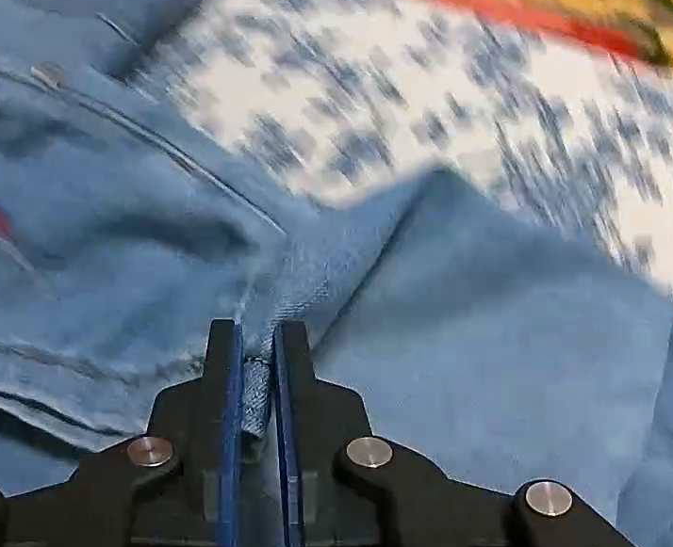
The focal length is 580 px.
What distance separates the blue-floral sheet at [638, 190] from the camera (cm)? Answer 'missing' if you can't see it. 26.3
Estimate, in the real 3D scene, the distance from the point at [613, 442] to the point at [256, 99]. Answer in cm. 23.5
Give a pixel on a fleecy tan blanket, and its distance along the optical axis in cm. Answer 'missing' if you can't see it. missing
